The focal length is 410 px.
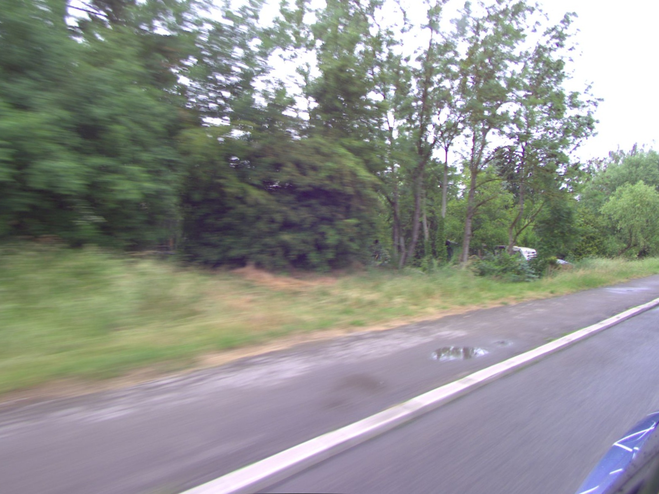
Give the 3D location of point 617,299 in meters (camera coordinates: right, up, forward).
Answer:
(7.56, -1.32, 11.40)

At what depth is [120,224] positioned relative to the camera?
8.09 metres

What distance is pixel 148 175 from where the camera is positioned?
8353 millimetres

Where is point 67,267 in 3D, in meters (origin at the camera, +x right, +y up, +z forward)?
(-4.45, -0.34, 6.65)

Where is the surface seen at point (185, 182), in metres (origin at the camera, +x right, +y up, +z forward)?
(-3.61, 1.56, 10.00)

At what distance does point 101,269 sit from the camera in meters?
6.79

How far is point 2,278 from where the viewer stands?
226 inches

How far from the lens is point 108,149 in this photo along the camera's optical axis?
7904 millimetres

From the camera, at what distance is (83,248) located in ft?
25.4

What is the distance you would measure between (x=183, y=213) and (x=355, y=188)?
14.7 ft

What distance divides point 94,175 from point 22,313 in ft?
10.7

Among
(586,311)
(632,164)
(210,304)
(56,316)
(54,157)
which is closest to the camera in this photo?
(56,316)

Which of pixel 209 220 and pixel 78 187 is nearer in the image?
pixel 78 187

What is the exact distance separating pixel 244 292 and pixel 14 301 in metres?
3.68

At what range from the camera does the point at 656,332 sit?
755 centimetres

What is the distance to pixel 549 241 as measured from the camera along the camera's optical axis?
878 inches

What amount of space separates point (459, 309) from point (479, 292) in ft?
6.49

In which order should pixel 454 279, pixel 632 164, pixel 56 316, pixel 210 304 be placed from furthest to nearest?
1. pixel 632 164
2. pixel 454 279
3. pixel 210 304
4. pixel 56 316

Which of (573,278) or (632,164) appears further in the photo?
(632,164)

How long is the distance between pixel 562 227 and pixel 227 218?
18537 millimetres

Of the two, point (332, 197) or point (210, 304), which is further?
point (332, 197)

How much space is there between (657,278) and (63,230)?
22.0m

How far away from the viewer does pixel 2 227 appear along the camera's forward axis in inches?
293
